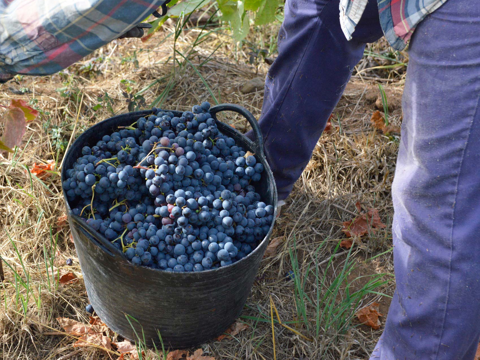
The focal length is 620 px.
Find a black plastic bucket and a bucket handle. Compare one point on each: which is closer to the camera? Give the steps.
Black plastic bucket: at (161, 288), depth ≈ 99.1 cm
Bucket handle: at (248, 118), depth ≈ 112.0 cm
Depths: 99.1 < 112.0
Answer: black plastic bucket
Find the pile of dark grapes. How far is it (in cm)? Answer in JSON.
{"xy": [171, 192], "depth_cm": 104.7}
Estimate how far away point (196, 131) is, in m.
1.15
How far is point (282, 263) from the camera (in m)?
1.30
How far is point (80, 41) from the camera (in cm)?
85.9
